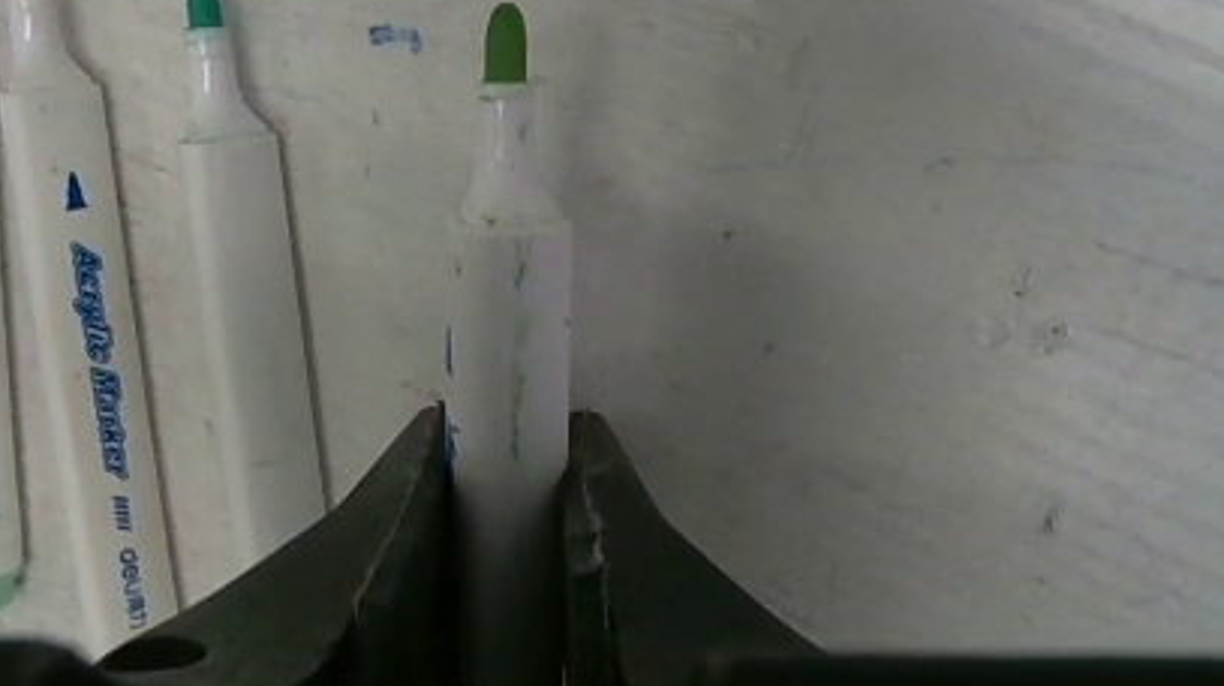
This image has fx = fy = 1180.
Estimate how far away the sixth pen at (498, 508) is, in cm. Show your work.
Real size ≈ 1.0 cm
Edges: (454, 508), (553, 508)
Size in the image = 553 - 454 = 99 px
Depth = focal length × real size / size in the image = 1180 × 1.0 / 99 = 11.9 cm
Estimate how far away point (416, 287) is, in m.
0.151
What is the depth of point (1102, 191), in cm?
12.7
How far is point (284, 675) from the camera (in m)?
0.070
